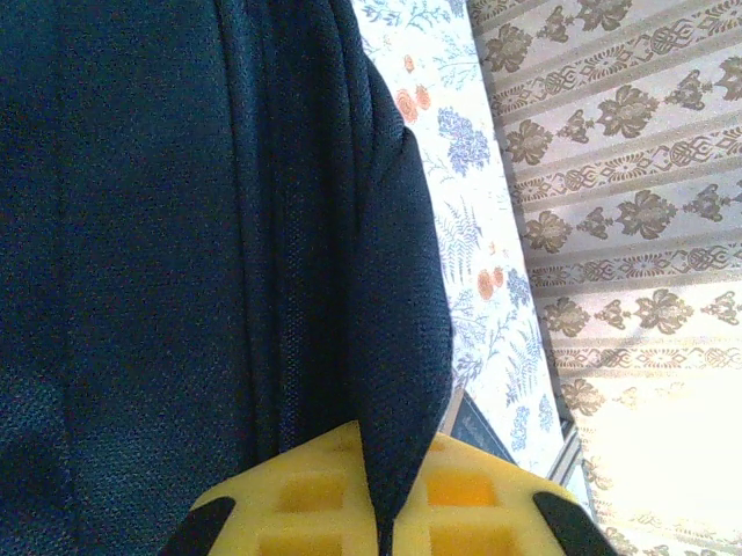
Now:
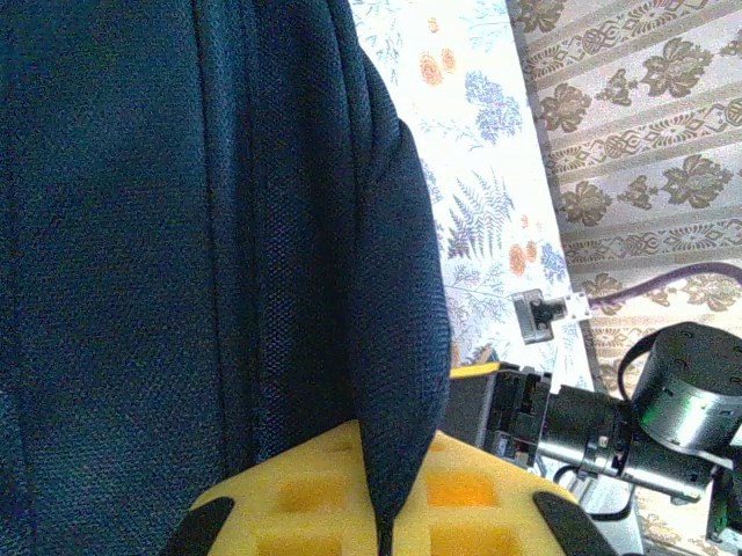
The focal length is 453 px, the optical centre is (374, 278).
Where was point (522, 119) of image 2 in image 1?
[489, 153]
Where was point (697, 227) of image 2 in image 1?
[648, 256]
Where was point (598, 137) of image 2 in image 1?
[559, 170]
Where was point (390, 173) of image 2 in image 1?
moved
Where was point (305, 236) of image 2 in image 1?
moved
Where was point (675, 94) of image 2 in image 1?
[627, 135]
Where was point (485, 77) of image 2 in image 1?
[456, 112]
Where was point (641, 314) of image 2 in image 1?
[599, 336]
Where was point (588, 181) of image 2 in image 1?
[550, 210]
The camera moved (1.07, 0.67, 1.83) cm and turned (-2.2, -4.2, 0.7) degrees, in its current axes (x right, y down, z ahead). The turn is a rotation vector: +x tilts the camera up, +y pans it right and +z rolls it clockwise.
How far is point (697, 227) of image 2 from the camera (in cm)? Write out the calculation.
Match in image 1: (648, 256)
Lens distortion: small
With the camera's turn undone = (648, 256) rotated by (2.2, 4.2, -0.7) degrees = (696, 233)
Disparity in y = 233 − 227 = 6 px, too small to triangulate
Depth ≈ 57.8 cm
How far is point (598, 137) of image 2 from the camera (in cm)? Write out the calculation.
Match in image 1: (559, 170)
Lens distortion: small
With the camera's turn undone = (559, 170) rotated by (2.2, 4.2, -0.7) degrees = (600, 145)
Disparity in y = 145 − 137 = 8 px, too small to triangulate
Depth ≈ 62.3 cm
